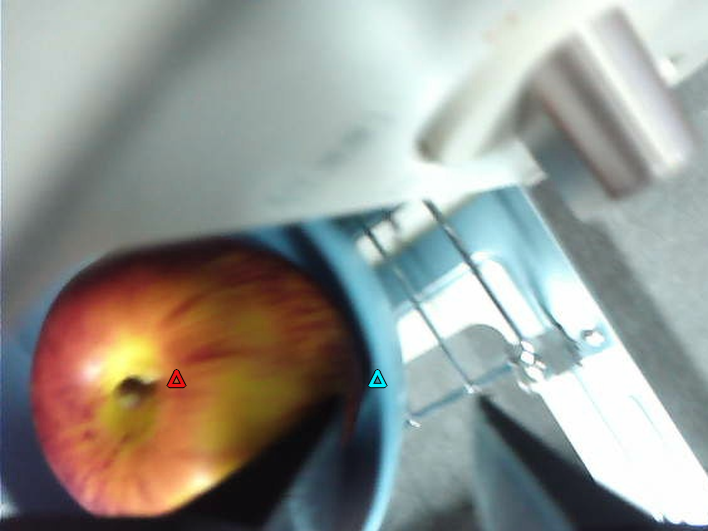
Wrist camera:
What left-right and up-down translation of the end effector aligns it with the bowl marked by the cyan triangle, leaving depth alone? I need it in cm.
Go 0.8 cm to the left and 1.1 cm up.
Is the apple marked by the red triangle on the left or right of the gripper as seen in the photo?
For the apple marked by the red triangle, it's left.
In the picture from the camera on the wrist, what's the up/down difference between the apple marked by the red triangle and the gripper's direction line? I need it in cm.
Just 1.7 cm up.
